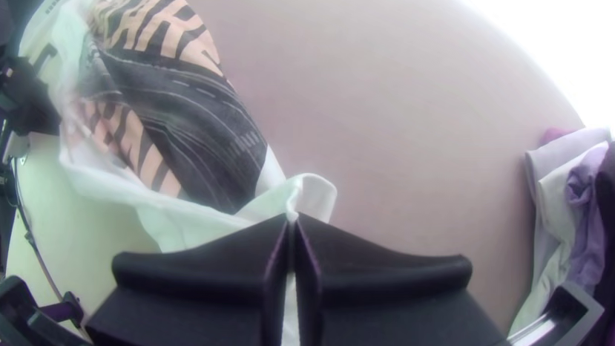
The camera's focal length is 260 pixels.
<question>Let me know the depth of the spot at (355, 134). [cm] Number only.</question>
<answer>23.5</answer>
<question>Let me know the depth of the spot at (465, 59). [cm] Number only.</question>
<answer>24.4</answer>
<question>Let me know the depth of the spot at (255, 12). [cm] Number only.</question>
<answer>26.1</answer>
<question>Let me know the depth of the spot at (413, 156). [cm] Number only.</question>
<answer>23.1</answer>
